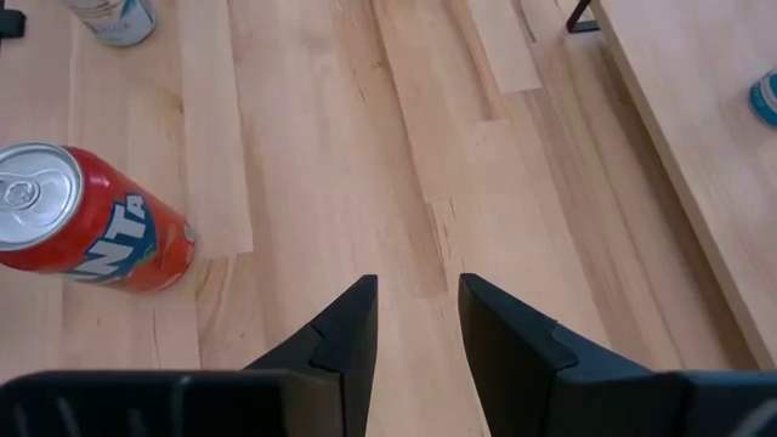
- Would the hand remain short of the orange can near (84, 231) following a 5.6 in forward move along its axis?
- No
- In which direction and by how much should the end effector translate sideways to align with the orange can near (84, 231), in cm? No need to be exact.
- 15 cm left
